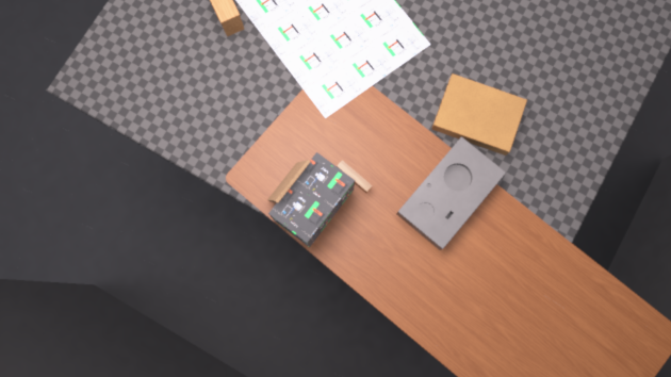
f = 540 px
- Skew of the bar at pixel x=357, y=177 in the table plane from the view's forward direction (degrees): 46 degrees
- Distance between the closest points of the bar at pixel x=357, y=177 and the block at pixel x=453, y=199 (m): 0.055 meters
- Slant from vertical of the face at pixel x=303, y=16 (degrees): 90 degrees
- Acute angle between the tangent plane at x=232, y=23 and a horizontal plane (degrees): 89 degrees
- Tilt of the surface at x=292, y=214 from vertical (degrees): 90 degrees
